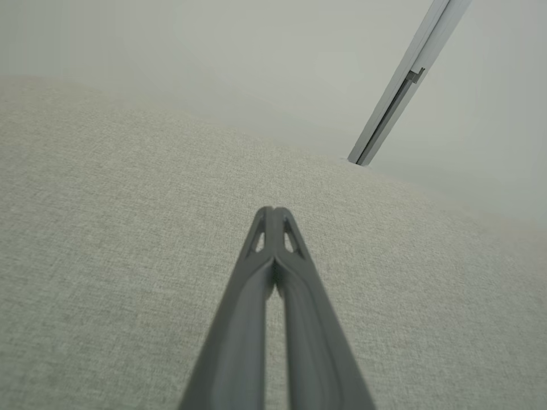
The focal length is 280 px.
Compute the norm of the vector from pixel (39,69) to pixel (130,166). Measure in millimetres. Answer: Roughly 630 mm.
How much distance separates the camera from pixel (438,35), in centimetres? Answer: Roughly 54.8 cm.
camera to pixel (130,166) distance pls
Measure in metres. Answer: Roughly 0.253 m.
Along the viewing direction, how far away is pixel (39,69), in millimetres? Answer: Roughly 631 mm.
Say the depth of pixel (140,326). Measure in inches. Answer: Roughly 6.2 in.
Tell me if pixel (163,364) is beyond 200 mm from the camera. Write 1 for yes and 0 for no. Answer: 0
